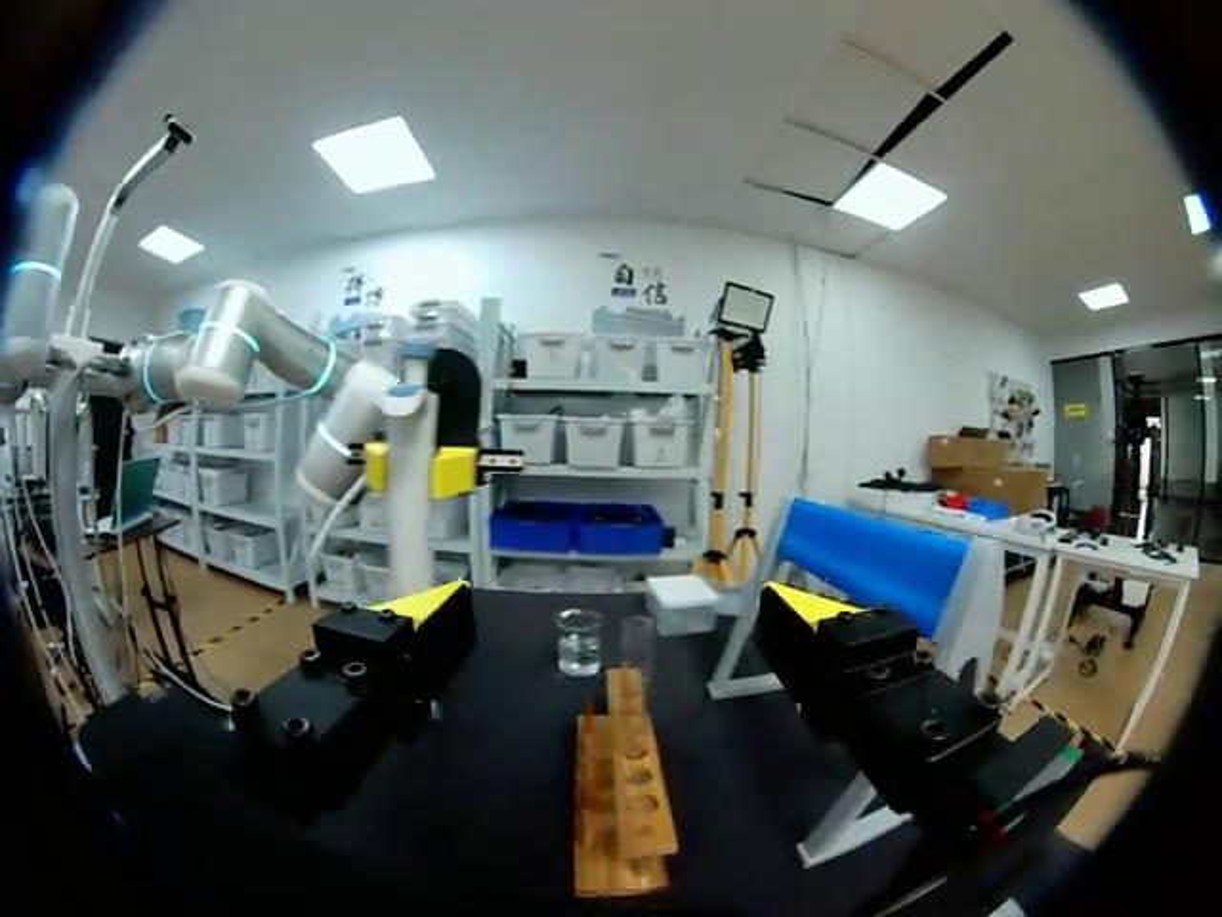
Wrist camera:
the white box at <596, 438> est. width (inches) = 10
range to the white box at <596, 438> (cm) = 187
